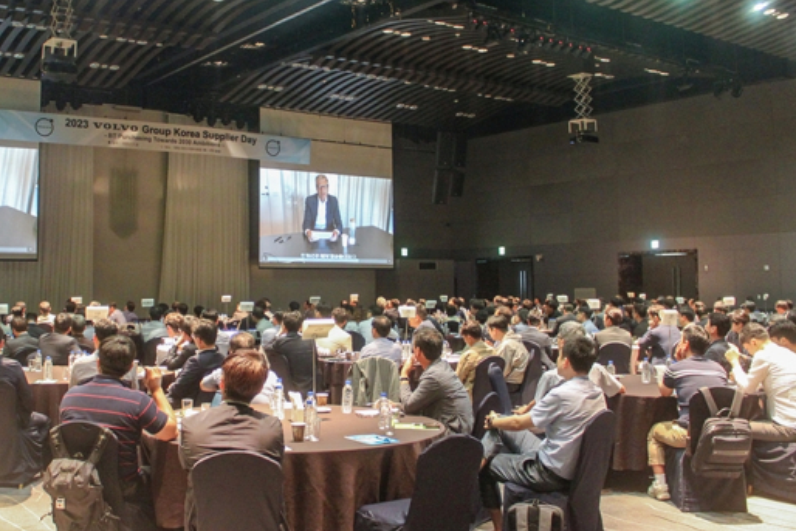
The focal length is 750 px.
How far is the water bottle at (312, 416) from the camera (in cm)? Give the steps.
Edge pixels: (311, 391), (311, 441)
Real span ~ 27.3 cm
Span in the image = 441 - 391 = 50 px
Depth = focal length * real span / span in the image = 750 * 27.3 / 50 = 409.5 cm
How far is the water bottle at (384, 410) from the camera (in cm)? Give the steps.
Edge pixels: (385, 392), (385, 433)
Real span ~ 23.0 cm
Span in the image = 433 - 392 = 41 px
Depth = focal length * real span / span in the image = 750 * 23.0 / 41 = 420.7 cm
